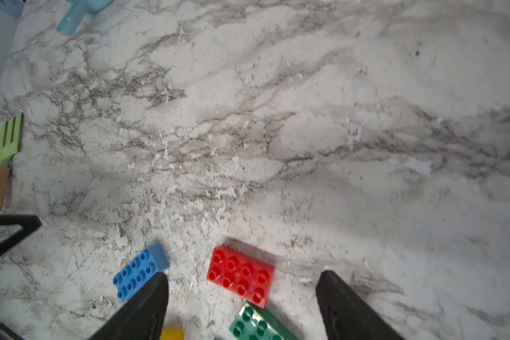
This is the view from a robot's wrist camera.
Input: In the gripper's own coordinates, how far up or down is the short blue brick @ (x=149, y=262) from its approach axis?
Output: down 103 millimetres
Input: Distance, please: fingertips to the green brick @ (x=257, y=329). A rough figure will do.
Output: 118 millimetres
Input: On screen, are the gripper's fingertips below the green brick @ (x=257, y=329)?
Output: no
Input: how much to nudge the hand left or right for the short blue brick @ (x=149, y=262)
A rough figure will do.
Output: left 106 millimetres
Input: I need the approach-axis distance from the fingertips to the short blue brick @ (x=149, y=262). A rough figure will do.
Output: 97 millimetres
